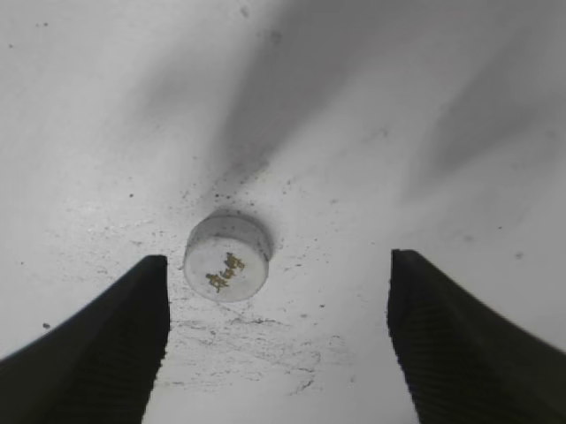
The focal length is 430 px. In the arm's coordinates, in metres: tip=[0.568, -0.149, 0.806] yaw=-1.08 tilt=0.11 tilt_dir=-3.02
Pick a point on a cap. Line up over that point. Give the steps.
Cap: at (227, 258)
Where the gripper would land: (283, 223)
Error right in the picture: about -0.018 m
Error up in the picture: about -0.005 m
Picture right, in the arm's axes = (cos(yaw), sin(yaw)) = (cos(-1.08), sin(-1.08)) = (0.471, -0.882)
Picture up, in the arm's axes = (-sin(yaw), cos(yaw)) = (0.882, 0.471)
Move = error right * picture right + error up * picture up = -0.018 * (0.471, -0.882) + (-0.005) * (0.882, 0.471) = (-0.013, 0.014) m
New position = tip + move = (0.568, -0.149) + (-0.013, 0.014) = (0.555, -0.135) m
Length of the move = sqrt((-0.013)^2 + 0.014^2) = 0.019 m
Lined up before the move (within 0.02 m)? 0.019 < 0.02, so yes
